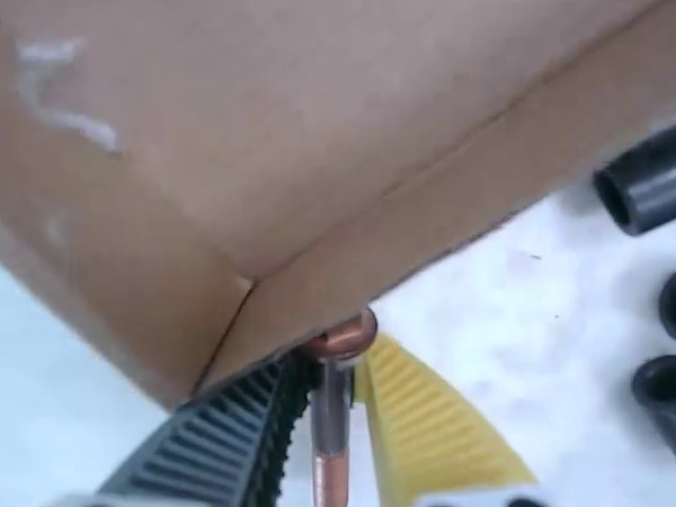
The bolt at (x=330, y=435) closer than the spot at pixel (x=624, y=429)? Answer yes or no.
Yes.
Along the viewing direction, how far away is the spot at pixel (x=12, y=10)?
4.4 inches.
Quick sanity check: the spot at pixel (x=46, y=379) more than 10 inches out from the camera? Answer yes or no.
No.
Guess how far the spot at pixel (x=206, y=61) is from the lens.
4.5 inches.
